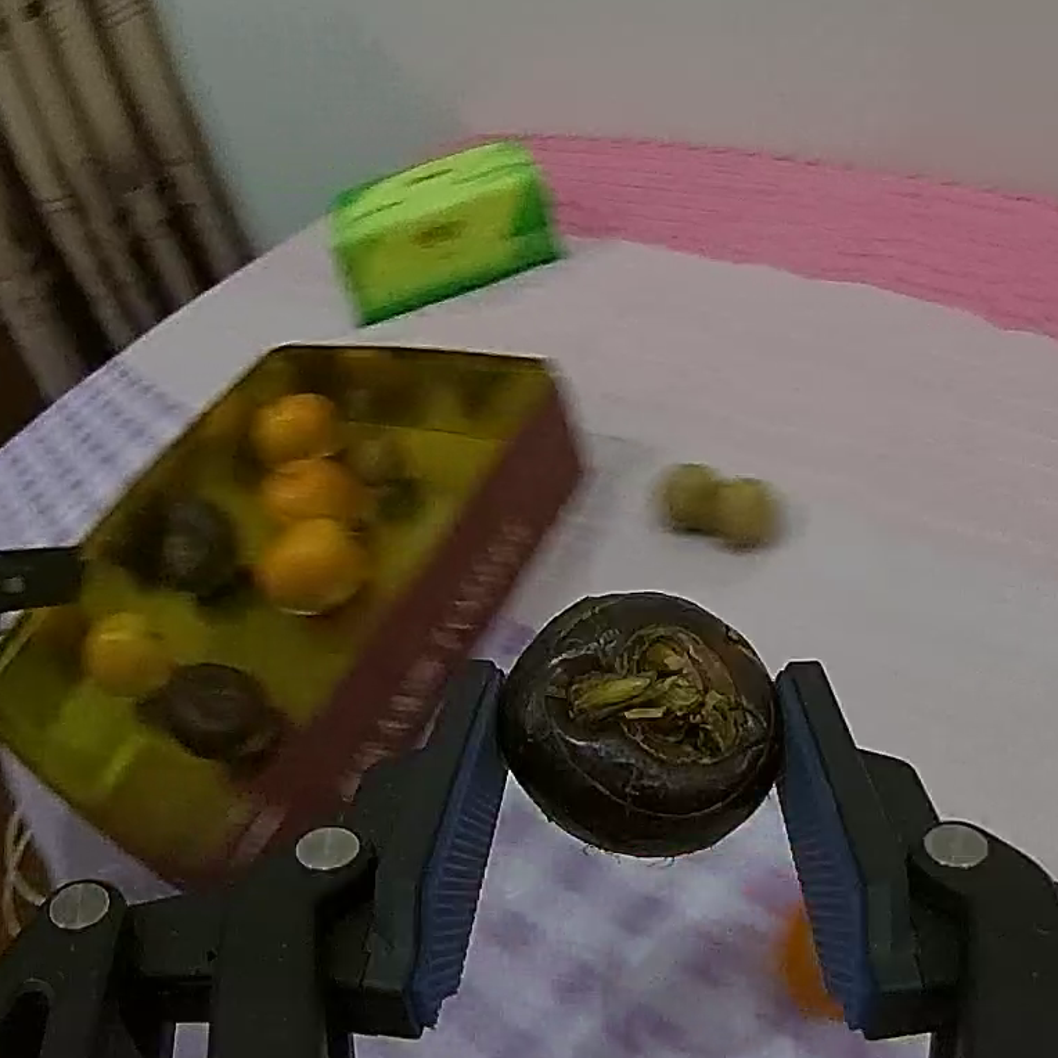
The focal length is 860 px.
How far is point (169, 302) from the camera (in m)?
1.193
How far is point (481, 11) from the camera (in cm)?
66.1
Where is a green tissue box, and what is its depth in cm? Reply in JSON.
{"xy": [454, 223], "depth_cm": 47.8}
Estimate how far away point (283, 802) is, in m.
0.215
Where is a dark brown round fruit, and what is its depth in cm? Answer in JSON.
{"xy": [640, 723], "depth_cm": 10.2}
